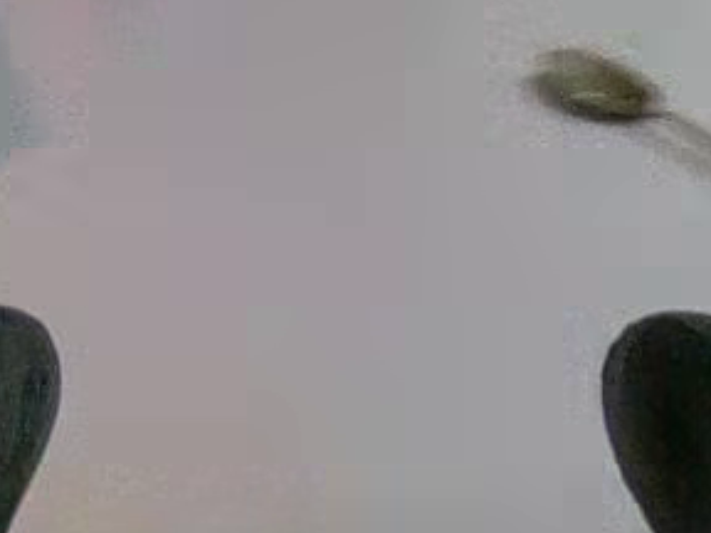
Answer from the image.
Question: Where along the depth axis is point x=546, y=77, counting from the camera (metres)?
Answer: 0.440 metres.

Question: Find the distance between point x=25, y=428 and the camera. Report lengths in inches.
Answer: 3.8 inches.

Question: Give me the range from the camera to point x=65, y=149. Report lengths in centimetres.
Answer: 38.5 centimetres.

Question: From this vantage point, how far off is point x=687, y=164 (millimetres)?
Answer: 375 millimetres.

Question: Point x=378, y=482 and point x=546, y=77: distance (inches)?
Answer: 10.1 inches.

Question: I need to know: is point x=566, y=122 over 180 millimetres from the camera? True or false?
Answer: True.

